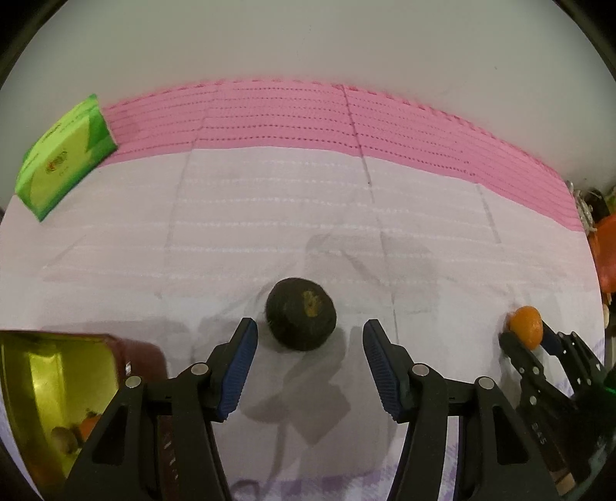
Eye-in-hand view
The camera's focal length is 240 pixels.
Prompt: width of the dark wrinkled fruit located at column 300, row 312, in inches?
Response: 1.5 in

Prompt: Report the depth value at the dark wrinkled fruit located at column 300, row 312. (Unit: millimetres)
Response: 112 mm

